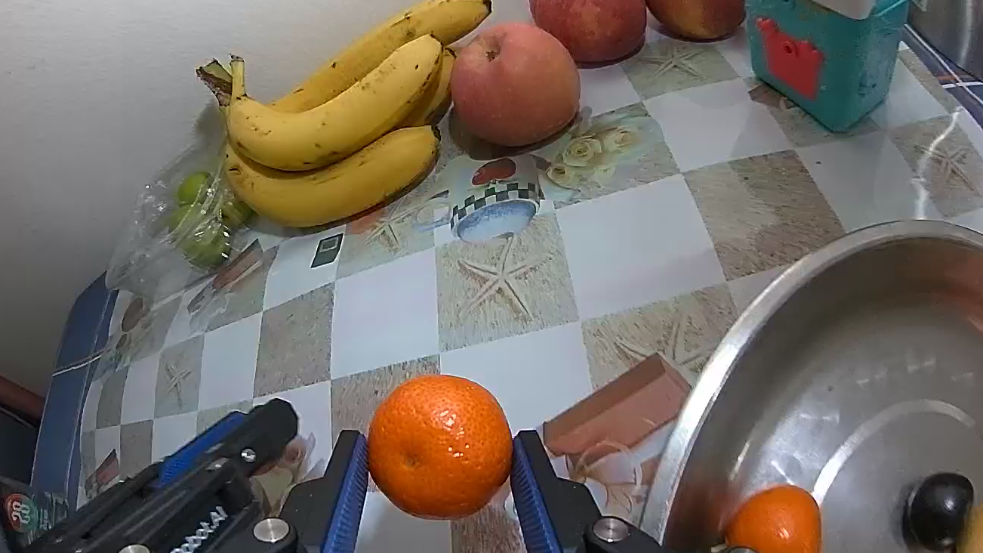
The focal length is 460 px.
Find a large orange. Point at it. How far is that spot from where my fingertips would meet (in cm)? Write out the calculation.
Where the fingertips would meet: pixel (437, 452), depth ~ 12.9 cm
Large orange: pixel (438, 434), depth ~ 10.9 cm
Ahead = object depth - fingertip depth = 10.9 - 12.9 = -2.0 cm
Right of the fingertips ~ 0.0 cm
Down from the fingertips ~ -1.0 cm
Straight-line distance = sqrt(ahead**2 + right**2 + down**2) = sqrt((-2.0)**2 + 0.0**2 + (-1.0)**2) = 2.2 cm
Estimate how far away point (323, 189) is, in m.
0.279
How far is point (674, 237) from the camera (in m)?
0.183
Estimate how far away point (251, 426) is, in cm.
17.4
